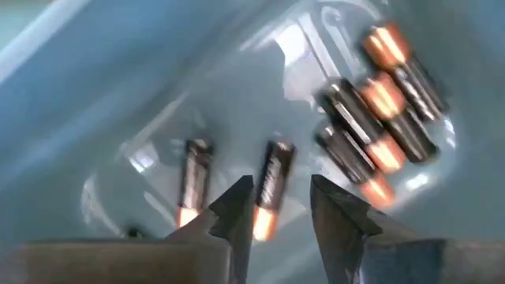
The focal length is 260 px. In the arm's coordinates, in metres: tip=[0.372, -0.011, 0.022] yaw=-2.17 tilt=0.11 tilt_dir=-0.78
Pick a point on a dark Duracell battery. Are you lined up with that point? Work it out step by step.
Dark Duracell battery: pixel (281, 150)
Going straight down, the gripper lands at: (278, 181)
Gap right in the picture ≈ 0.002 m
Gap up in the picture ≈ 0.013 m
Picture right, in the arm's axes = (cos(yaw), sin(yaw)) = (cos(-2.17), sin(-2.17)) = (-0.564, -0.826)
Picture up, in the arm's axes = (-sin(yaw), cos(yaw)) = (0.826, -0.564)
Move = gap right × picture right + gap up × picture up = 0.002 × (-0.564, -0.826) + 0.013 × (0.826, -0.564) = (0.010, -0.009) m
New position = tip + move = (0.372, -0.011) + (0.010, -0.009) = (0.382, -0.020) m
Length of the move = √(0.010² + (-0.009)²) = 0.013 m
Lined up (within 0.02 m)? 0.013 < 0.02, so yes
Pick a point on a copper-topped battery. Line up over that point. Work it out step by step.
Copper-topped battery: pixel (381, 94)
Going straight down, the gripper lands at: (278, 181)
Gap right in the picture ≈ 0.041 m
Gap up in the picture ≈ 0.039 m
Picture right, in the arm's axes = (cos(yaw), sin(yaw)) = (cos(-2.17), sin(-2.17)) = (-0.564, -0.826)
Picture up, in the arm's axes = (-sin(yaw), cos(yaw)) = (0.826, -0.564)
Move = gap right × picture right + gap up × picture up = 0.041 × (-0.564, -0.826) + 0.039 × (0.826, -0.564) = (0.009, -0.056) m
New position = tip + move = (0.372, -0.011) + (0.009, -0.056) = (0.381, -0.067) m
Length of the move = √(0.009² + (-0.056)²) = 0.057 m
Lined up already (within 0.02 m)? 0.057 ≥ 0.02, so no
